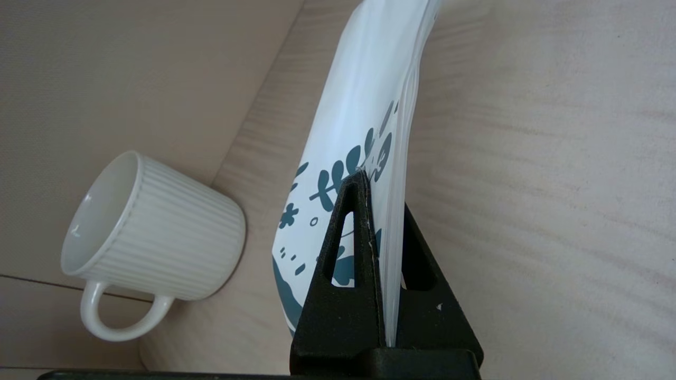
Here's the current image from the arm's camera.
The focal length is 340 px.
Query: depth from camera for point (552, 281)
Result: The depth is 14.9 cm.
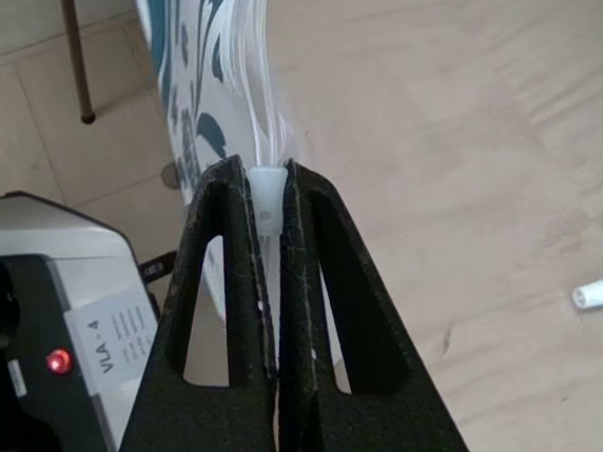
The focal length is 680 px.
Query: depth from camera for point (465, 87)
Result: The depth is 33.9 cm.
